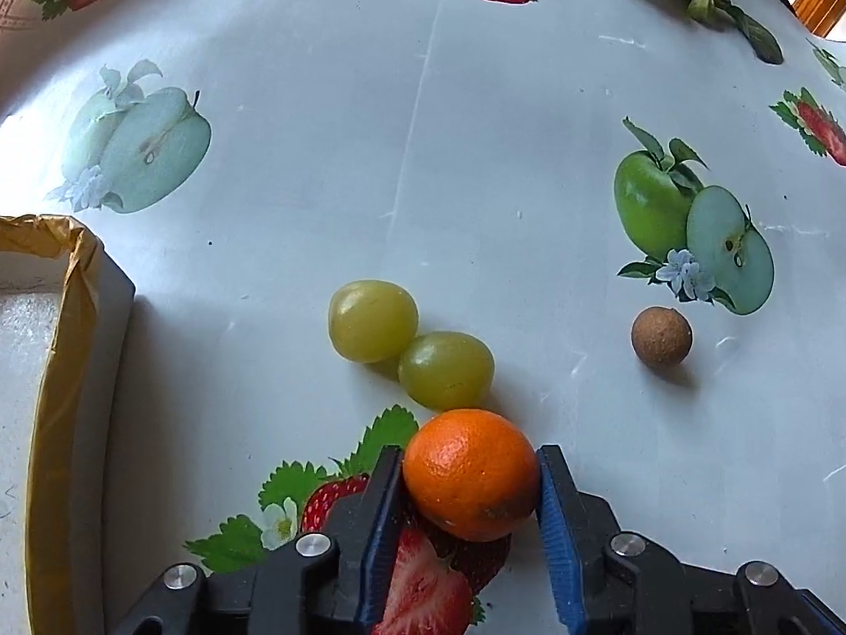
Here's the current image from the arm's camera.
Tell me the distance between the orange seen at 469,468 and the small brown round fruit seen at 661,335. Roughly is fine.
80 millimeters
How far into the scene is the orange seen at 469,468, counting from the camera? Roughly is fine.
101 millimeters
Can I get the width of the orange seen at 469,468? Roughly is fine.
32 millimeters
